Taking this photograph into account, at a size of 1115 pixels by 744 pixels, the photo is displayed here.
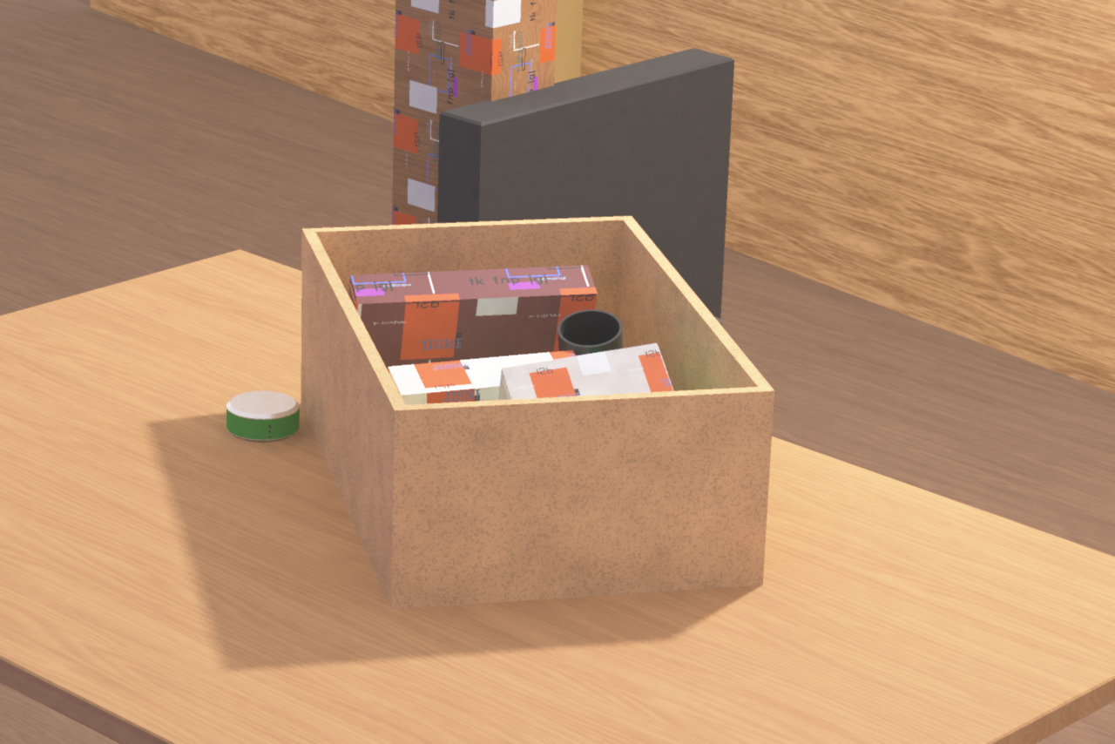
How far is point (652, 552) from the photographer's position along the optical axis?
3.436 m

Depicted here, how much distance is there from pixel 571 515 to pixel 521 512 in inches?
2.10

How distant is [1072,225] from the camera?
20.401ft

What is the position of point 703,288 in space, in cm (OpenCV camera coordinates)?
(23.8, -13.6, 535.6)

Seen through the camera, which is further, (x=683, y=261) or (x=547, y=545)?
(x=683, y=261)

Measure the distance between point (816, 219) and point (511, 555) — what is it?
11.287 feet

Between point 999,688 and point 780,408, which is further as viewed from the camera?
point 780,408

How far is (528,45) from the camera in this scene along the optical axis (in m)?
4.997

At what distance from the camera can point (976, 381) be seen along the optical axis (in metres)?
6.262

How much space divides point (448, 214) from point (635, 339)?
43.04 inches

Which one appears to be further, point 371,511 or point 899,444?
point 899,444

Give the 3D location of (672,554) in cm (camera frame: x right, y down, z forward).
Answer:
(12.0, 19.1, 344.2)

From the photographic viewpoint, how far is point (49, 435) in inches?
150.12

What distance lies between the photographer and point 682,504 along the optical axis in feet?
11.235

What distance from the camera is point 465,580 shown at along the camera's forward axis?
3398mm

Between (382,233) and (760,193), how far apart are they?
120.91 inches

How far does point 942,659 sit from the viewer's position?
3.319 metres
